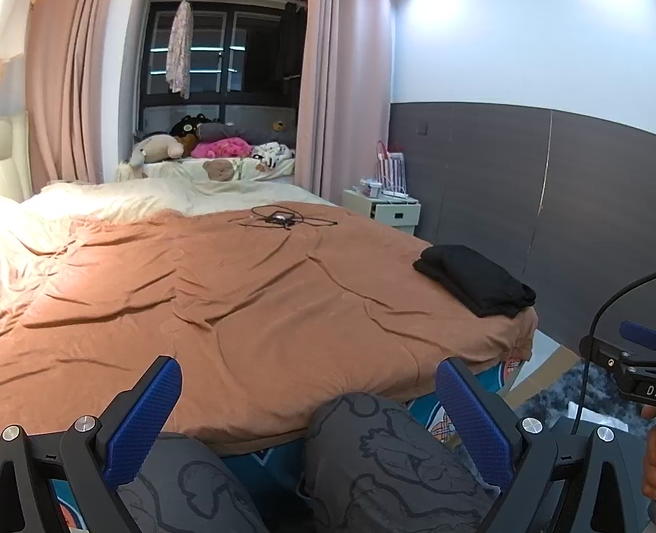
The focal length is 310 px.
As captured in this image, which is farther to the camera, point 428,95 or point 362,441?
point 428,95

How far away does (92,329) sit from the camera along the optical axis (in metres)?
0.45

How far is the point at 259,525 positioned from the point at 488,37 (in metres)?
2.08

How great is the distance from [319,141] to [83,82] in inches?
59.61

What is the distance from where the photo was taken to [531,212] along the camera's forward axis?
1.28 meters

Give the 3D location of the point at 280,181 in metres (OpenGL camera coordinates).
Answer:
(-0.306, 0.551, -1.935)

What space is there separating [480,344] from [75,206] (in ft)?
4.68

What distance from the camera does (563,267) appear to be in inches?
45.33

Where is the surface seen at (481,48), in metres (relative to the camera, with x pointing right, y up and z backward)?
(0.915, 1.232, -1.275)

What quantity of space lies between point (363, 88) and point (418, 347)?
1878 mm

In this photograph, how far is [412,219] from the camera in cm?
198.1

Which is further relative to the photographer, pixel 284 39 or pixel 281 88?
pixel 281 88

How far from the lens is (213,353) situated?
45.1cm

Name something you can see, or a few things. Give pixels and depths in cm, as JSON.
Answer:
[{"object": "bed", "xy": [253, 311], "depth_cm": 58.1}]

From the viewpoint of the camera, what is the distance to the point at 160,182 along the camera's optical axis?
130.1 cm

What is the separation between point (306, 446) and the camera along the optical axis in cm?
34.2

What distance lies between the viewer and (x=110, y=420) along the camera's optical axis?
2.34 inches

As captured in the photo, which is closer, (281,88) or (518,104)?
(518,104)
